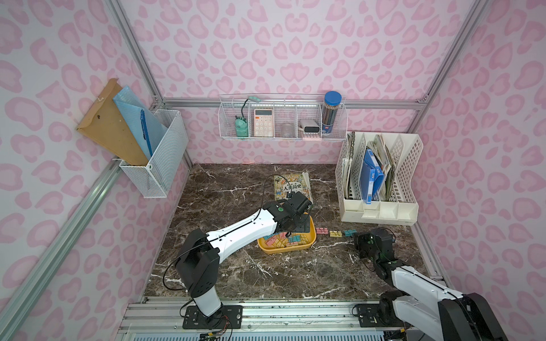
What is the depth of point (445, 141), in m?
0.892
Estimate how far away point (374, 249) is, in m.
0.710
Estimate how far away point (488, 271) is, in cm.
71.6
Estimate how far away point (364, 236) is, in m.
0.803
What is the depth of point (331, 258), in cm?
88.3
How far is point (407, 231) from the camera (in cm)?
95.8
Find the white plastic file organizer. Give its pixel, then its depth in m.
(375, 172), 0.872 m
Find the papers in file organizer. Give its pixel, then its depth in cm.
(377, 147), 96.8 cm
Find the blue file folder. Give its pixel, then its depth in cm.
(371, 177), 88.3 cm
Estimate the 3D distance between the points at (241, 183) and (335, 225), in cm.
52.7
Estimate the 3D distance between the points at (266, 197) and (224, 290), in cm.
45.3
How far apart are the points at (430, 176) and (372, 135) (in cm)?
33.1
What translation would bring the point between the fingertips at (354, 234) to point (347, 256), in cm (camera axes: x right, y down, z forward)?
-3.6, 8.8, -2.1
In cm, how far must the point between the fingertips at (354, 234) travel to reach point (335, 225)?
10.0
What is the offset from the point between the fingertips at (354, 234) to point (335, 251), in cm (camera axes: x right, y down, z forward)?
-8.4, 7.3, -0.7
